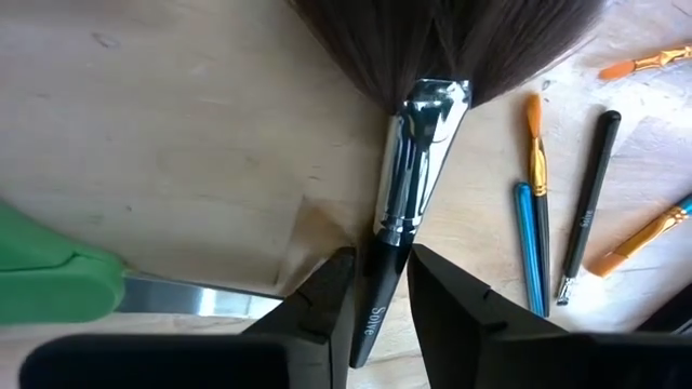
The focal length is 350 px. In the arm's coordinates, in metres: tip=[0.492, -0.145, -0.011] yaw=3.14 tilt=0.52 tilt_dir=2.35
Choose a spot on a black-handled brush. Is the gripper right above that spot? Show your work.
Black-handled brush: pixel (402, 216)
Spot straight below the gripper: (381, 259)
Offset right in the image ≈ 0.003 m
Offset up in the image ≈ 0.022 m
Image right, in the arm's axes = (cos(yaw), sin(yaw)) = (cos(3.14), sin(3.14)) = (-1.000, 0.002)
Image up, in the arm's axes = (-sin(yaw), cos(yaw)) = (-0.002, -1.000)
Move = offset right · image right + offset up · image up = 0.003 · (-1.000, 0.002) + 0.022 · (-0.002, -1.000) = (-0.003, -0.022) m
Goal = tip + move = (0.492, -0.145) + (-0.003, -0.022) = (0.489, -0.167) m
Length of the move = √((-0.003)² + (-0.022)²) = 0.022 m
Lined up (within 0.02 m)? 0.022 ≥ 0.02, so no
